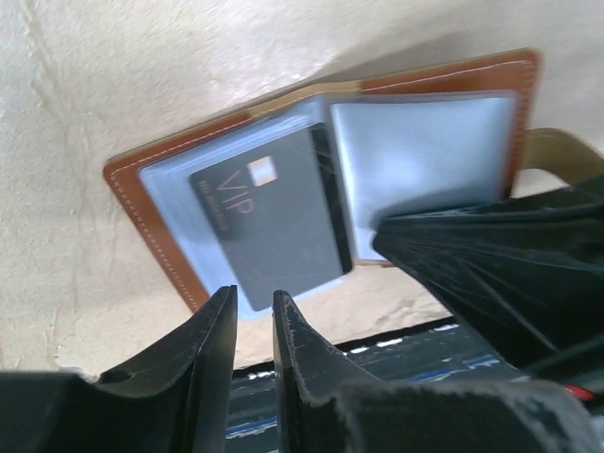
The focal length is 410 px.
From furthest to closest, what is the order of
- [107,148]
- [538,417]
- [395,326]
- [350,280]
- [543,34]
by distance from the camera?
[395,326] → [350,280] → [543,34] → [107,148] → [538,417]

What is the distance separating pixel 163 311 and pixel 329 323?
0.104m

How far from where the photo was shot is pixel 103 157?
0.142m

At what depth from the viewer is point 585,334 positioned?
142mm

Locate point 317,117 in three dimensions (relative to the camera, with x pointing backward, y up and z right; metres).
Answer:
(-0.149, 0.040, 0.005)

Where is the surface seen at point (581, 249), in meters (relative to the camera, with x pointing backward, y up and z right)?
(-0.129, -0.007, 0.086)

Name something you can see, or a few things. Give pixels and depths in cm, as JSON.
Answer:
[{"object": "card holder", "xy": [143, 212], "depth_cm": 15.4}, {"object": "dark card", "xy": [271, 222], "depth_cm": 16.8}]

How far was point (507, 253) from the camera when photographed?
148 millimetres

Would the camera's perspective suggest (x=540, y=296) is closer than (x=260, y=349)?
Yes

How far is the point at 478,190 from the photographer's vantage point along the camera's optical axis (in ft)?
0.548

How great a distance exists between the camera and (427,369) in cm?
32.6

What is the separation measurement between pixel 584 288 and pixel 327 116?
10.5 centimetres

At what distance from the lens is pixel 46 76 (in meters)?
0.120

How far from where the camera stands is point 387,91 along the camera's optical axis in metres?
0.144

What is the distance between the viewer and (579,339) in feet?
0.472

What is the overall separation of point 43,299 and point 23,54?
0.348 ft

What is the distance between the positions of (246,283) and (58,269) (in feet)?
0.265

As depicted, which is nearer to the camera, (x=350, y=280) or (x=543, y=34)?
(x=543, y=34)
